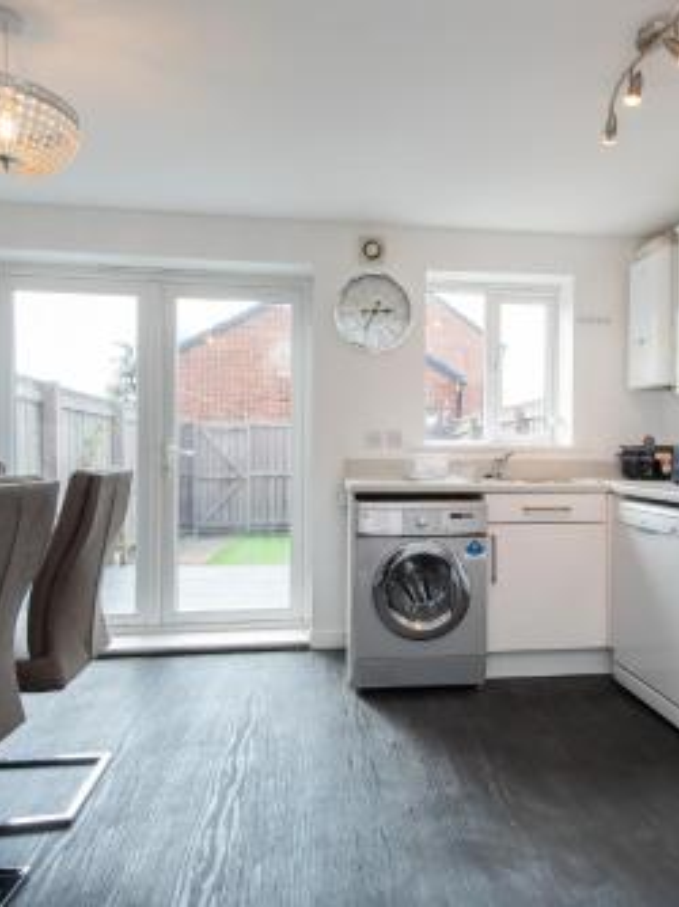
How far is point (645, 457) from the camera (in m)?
3.494
